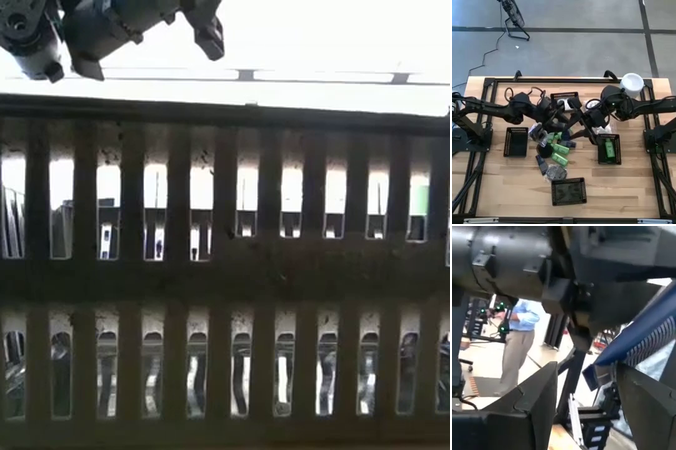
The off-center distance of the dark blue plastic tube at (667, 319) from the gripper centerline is 0.042 m right.
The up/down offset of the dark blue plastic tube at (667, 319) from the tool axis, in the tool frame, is 0.029 m up.
